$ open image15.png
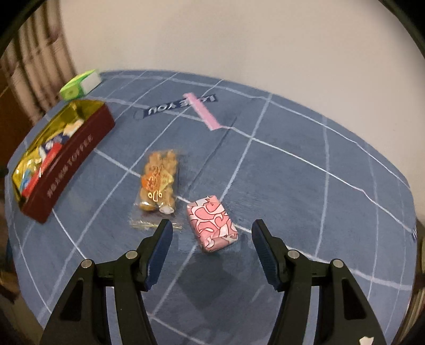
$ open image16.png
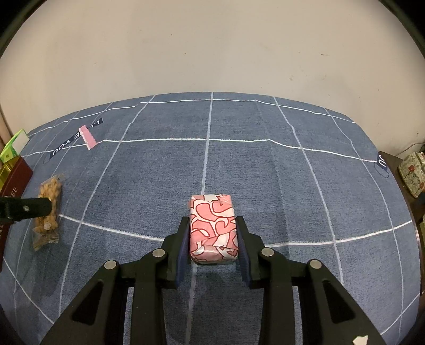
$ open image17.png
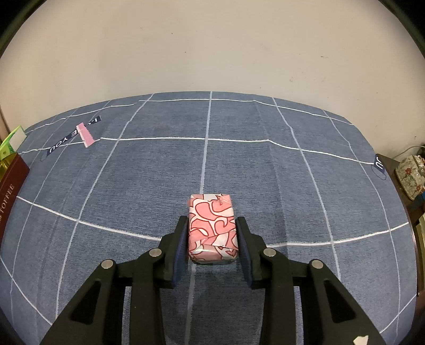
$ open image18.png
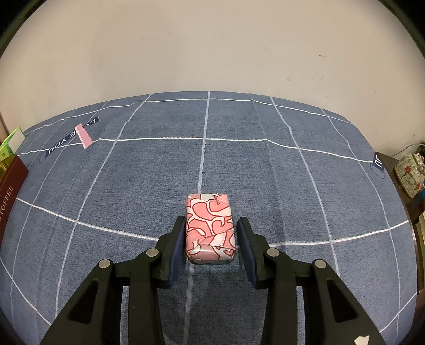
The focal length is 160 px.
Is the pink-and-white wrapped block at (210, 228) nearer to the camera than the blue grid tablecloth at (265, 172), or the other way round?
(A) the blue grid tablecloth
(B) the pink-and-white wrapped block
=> B
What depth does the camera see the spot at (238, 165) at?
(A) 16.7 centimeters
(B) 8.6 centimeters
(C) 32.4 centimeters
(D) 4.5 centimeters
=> A
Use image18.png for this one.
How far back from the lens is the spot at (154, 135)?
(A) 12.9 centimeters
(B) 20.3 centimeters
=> B
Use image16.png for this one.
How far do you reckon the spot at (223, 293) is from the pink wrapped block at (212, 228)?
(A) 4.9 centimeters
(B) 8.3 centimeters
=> A
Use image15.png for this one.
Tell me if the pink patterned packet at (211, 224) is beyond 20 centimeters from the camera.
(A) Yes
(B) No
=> B
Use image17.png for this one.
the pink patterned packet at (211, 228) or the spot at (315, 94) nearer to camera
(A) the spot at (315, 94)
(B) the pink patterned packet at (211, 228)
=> B
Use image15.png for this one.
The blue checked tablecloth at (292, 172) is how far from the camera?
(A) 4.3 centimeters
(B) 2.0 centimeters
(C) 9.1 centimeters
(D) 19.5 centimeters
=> D
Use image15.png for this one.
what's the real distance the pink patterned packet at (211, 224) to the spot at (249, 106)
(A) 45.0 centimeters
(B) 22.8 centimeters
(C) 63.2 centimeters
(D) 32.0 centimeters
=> B
